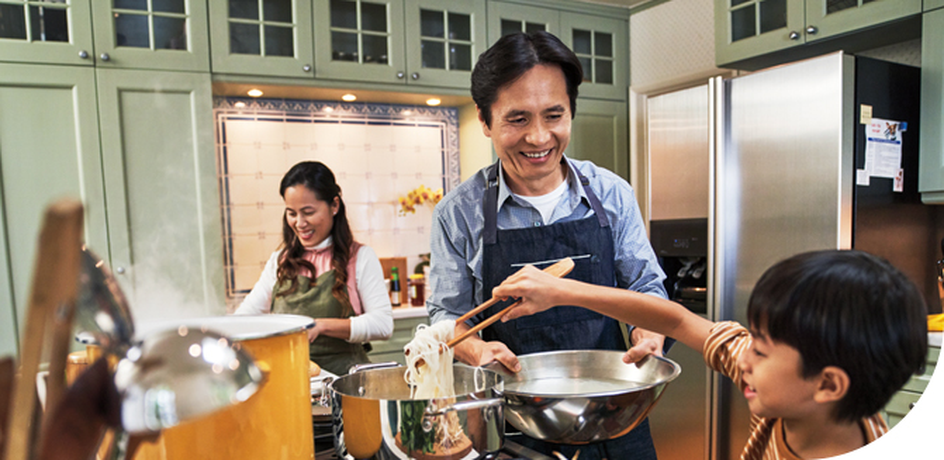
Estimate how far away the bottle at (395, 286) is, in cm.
309.1
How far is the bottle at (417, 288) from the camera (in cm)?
311.9
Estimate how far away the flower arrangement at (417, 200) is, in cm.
335.5
